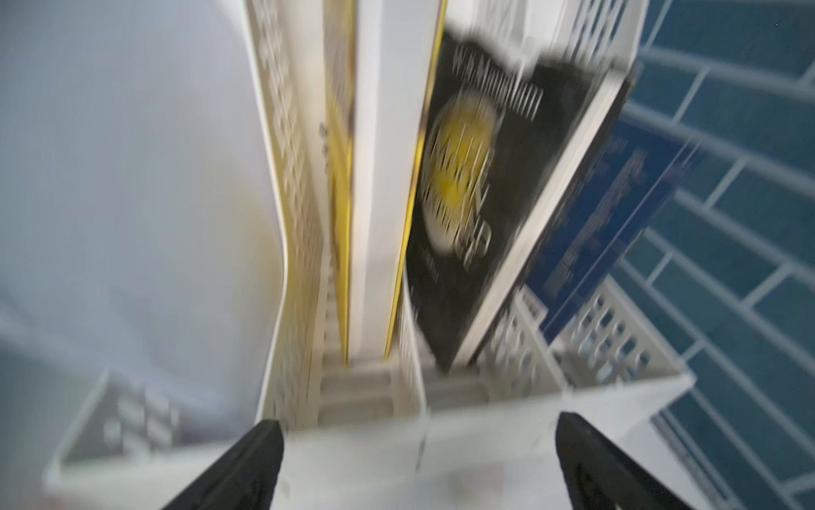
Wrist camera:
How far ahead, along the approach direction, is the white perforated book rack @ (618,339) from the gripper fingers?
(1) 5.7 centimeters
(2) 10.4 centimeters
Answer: 2
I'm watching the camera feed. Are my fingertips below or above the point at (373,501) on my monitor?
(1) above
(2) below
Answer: 1
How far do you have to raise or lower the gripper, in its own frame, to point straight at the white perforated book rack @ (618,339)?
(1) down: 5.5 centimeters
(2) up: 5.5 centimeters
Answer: 1
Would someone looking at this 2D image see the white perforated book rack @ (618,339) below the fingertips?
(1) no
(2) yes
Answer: 1
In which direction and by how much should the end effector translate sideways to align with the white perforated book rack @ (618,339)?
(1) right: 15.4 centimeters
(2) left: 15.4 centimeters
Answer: 1
